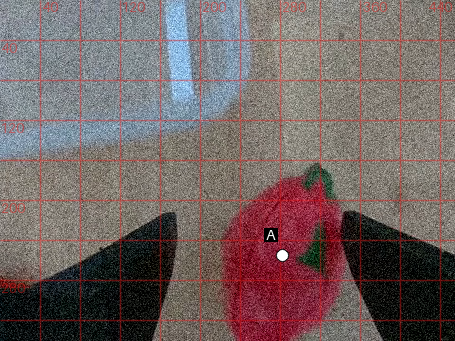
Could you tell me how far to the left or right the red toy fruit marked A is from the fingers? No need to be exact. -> Right 1 centimetre
